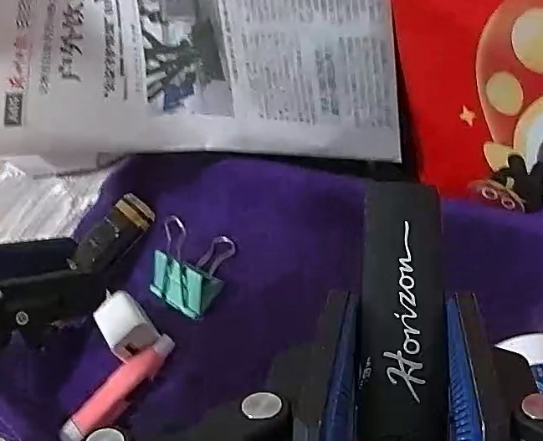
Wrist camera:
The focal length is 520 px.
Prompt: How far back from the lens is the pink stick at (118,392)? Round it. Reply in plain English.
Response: It's roughly 0.26 meters from the lens.

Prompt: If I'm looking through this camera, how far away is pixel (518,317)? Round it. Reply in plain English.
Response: It's about 0.22 meters away.

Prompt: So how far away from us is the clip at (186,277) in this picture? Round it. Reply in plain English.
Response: Somewhere near 0.29 meters.

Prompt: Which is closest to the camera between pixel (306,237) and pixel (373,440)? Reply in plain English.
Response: The nearer one is pixel (373,440).

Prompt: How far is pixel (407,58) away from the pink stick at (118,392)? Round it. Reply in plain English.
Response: About 0.22 meters, straight-line.

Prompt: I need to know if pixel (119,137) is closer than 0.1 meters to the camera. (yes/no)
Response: no

